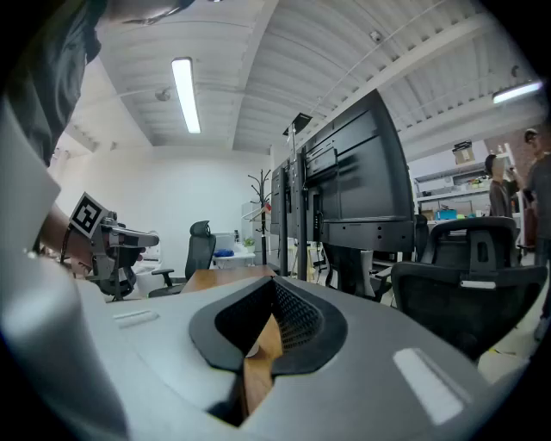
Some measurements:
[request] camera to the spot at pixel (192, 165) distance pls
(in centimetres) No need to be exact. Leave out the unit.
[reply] 234
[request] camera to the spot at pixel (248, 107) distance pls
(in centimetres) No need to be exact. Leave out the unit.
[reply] 196
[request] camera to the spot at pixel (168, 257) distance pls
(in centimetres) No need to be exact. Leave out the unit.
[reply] 192
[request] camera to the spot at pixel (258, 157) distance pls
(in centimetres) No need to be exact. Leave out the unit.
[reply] 288
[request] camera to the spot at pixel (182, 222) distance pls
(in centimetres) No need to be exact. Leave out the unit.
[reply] 213
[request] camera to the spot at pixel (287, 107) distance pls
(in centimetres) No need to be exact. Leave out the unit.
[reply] 206
